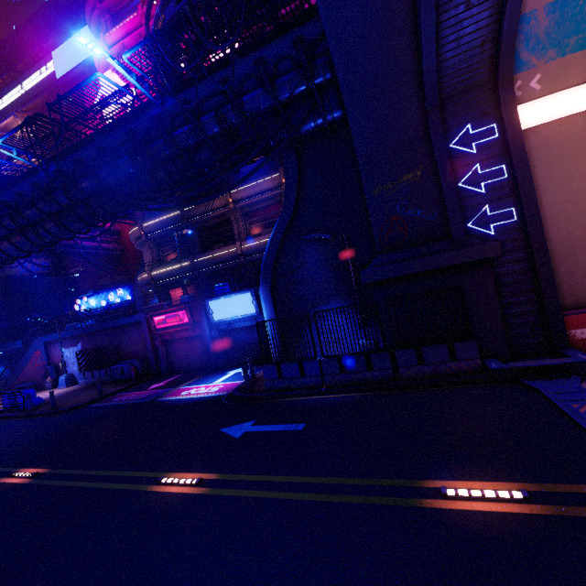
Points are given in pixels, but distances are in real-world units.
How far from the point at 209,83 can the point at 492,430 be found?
1409 cm

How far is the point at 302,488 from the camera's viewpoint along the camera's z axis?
5.74 metres

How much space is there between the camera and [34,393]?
63.4 ft

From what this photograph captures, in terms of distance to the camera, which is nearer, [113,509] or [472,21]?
[113,509]

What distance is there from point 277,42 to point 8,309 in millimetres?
46503

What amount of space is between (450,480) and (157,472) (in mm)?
6839

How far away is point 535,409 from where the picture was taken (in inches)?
269

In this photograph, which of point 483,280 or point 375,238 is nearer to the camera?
point 483,280

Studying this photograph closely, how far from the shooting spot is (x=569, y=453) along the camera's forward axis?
17.0 feet

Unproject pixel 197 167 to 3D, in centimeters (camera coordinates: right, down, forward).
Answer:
(-448, -589, 1372)

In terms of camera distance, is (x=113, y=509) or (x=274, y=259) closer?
(x=113, y=509)

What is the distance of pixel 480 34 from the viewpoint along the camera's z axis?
28.4 feet

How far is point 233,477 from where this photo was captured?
6.62 metres

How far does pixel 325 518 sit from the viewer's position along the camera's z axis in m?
4.86

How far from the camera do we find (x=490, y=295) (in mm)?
9734

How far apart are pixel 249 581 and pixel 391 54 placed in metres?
13.3

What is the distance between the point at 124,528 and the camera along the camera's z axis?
5.64m

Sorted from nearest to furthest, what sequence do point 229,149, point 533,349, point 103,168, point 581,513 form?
point 581,513 < point 533,349 < point 229,149 < point 103,168

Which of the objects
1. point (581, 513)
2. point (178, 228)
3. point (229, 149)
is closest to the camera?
point (581, 513)

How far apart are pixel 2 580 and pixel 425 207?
545 inches

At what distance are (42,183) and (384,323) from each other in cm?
1876

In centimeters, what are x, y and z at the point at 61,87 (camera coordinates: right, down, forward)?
(-3329, -2960, 4219)

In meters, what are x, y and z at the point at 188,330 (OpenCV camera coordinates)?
(-7.65, 2.77, 21.39)
